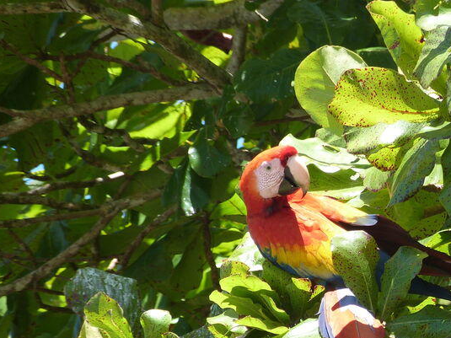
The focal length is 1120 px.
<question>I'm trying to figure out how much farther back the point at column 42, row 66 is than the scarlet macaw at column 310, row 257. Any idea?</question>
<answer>84 centimeters</answer>
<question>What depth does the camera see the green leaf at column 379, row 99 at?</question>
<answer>202 centimeters</answer>
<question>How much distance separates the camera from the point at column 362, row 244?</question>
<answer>201 centimeters</answer>
